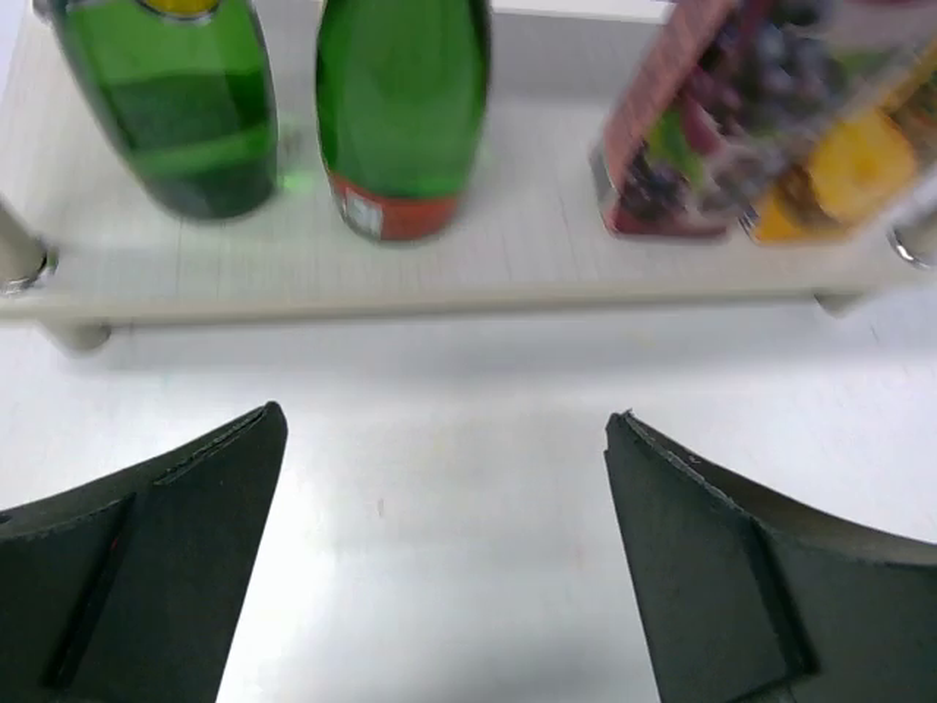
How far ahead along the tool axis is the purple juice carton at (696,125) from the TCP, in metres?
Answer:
0.14 m
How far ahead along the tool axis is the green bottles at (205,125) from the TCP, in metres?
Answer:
0.12 m
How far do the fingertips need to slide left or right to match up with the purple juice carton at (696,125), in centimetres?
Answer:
10 cm to the right
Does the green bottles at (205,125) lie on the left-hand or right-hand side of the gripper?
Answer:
left
